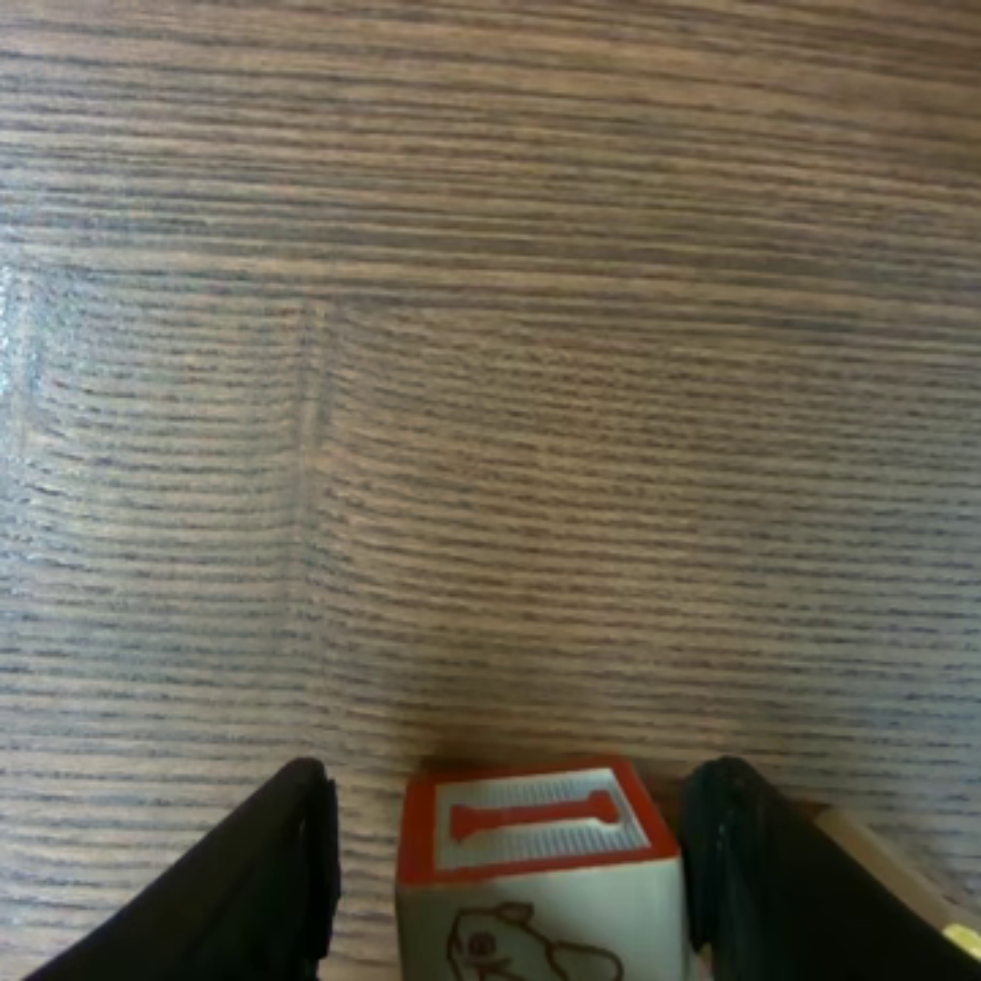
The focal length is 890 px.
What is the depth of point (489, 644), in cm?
11.7
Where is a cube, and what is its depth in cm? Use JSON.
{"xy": [538, 859], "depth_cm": 9.1}
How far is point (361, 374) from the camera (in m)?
0.115
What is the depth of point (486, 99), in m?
0.115
